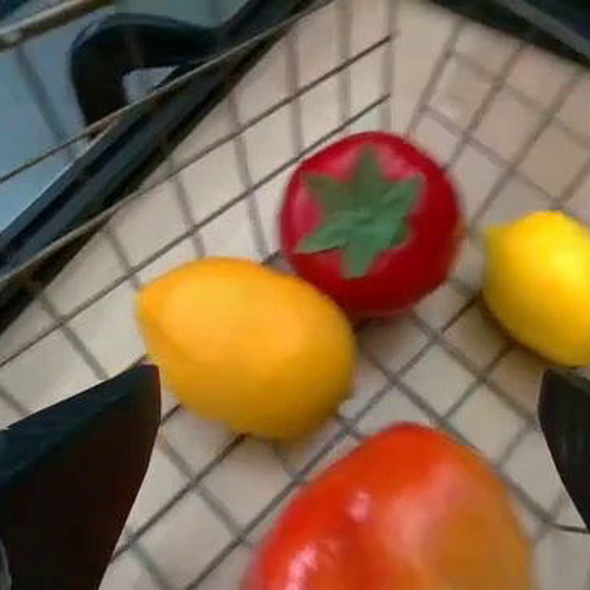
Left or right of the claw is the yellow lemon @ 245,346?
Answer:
left
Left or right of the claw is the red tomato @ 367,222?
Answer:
right
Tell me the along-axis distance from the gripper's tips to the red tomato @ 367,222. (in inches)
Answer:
approximately 3.3 inches
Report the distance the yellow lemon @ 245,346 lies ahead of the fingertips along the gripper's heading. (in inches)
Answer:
approximately 2.2 inches
